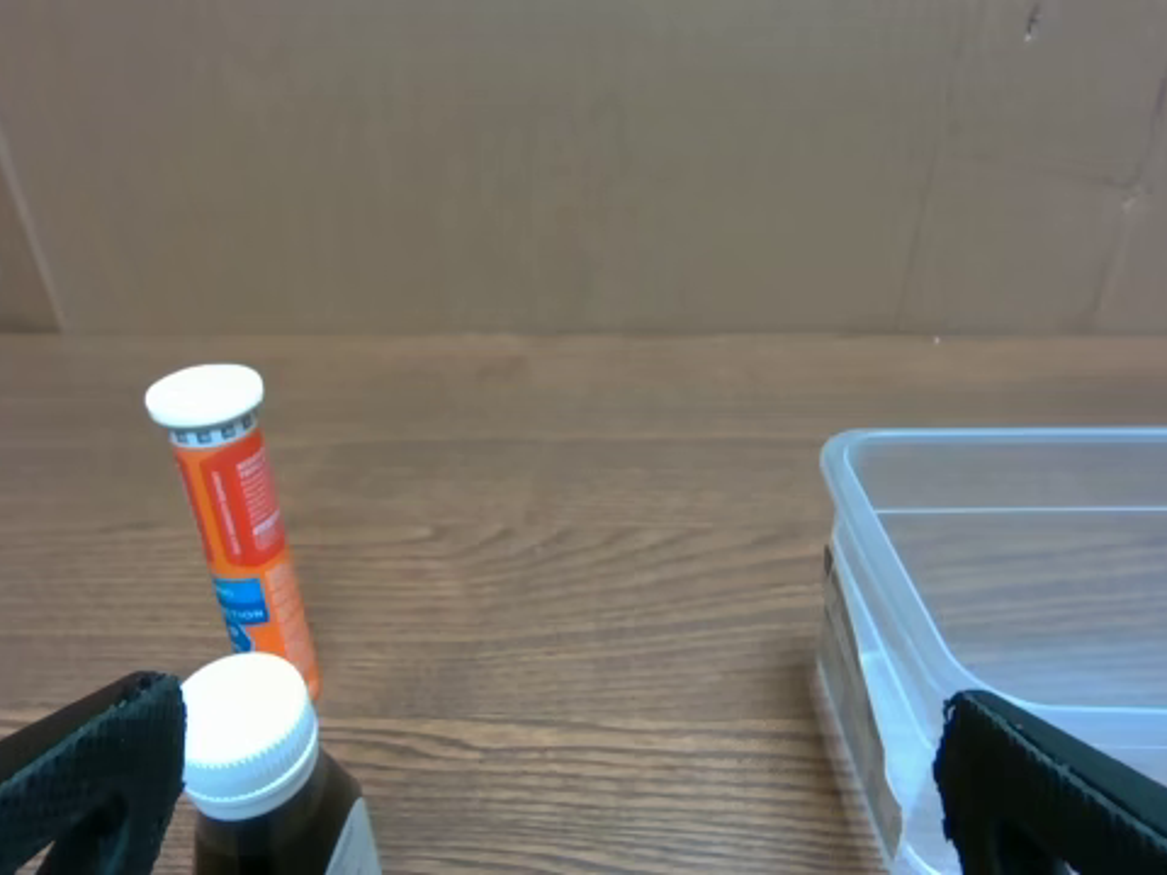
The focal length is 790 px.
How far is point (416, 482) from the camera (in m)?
0.44
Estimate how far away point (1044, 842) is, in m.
0.08
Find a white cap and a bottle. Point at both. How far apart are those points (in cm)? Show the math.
White cap: pixel (251, 737), depth: about 16.2 cm
Bottle: pixel (283, 825), depth: about 16.7 cm
Difference across the image: about 2.1 cm
Depth difference = 16.7 - 16.2 = 0.5 cm
Distance = sqrt(difference across the image^2 + depth difference^2) = sqrt(2.1^2 + 0.5^2) = 2.2 cm
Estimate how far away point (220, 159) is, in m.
0.56
